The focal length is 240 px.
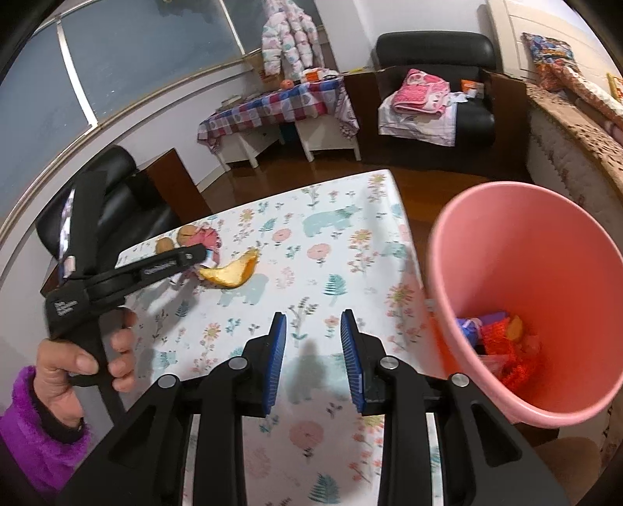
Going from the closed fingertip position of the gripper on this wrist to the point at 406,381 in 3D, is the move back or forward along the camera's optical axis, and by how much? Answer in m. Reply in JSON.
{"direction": "back", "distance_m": 0.062}

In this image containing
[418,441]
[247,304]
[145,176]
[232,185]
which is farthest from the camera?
[232,185]

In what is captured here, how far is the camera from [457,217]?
17.8 cm

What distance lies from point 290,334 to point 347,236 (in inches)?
4.52

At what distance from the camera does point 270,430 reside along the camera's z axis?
13.5 cm

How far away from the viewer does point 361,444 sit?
0.113 metres

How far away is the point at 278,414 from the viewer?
5.63 inches

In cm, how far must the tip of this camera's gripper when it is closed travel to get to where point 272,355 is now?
4.5

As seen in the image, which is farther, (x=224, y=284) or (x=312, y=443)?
(x=224, y=284)

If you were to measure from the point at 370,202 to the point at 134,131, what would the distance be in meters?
1.818

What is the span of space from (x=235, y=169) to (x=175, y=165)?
3.597ft

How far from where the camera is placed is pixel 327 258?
0.761ft

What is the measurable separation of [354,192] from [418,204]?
0.816 m

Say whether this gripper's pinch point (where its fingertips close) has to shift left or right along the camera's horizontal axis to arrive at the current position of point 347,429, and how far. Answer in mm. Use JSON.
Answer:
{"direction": "right", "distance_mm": 22}

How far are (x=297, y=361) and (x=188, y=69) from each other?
222.9 cm

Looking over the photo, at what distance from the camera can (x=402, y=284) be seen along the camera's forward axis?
0.179 m

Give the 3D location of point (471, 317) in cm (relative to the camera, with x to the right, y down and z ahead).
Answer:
(24.3, 9.2, 30.1)

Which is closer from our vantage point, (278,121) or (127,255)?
(127,255)

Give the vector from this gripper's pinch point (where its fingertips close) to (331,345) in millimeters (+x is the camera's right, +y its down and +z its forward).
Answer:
(13, 30, 42)

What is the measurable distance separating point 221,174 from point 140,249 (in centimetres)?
186.2

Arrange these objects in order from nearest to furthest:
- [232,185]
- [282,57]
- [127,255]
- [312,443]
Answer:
[312,443] < [127,255] < [282,57] < [232,185]

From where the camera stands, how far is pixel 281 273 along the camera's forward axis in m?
0.237

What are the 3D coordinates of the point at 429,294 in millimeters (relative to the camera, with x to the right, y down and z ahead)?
(75, 24, 140)

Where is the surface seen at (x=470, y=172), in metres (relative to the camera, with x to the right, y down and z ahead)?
(0.792, -0.422, 0.959)

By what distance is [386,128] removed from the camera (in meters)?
1.004

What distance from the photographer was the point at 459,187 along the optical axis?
95.2 cm
